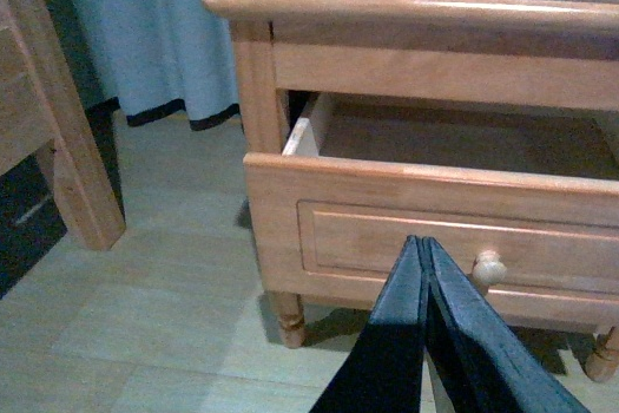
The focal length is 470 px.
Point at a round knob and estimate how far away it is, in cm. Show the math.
Location: (489, 270)
Endpoints: (479, 255), (495, 284)
Apparent size = sqrt((495 - 479)**2 + (284 - 255)**2) = 33 px
Physical size ~ 2.3 cm
Depth = focal length * physical size / apparent size = 470 * 2.3 / 33 = 32.8 cm
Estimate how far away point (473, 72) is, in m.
0.379
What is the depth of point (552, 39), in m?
0.357
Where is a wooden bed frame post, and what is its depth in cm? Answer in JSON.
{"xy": [51, 126], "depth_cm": 62.7}
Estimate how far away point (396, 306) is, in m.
0.076
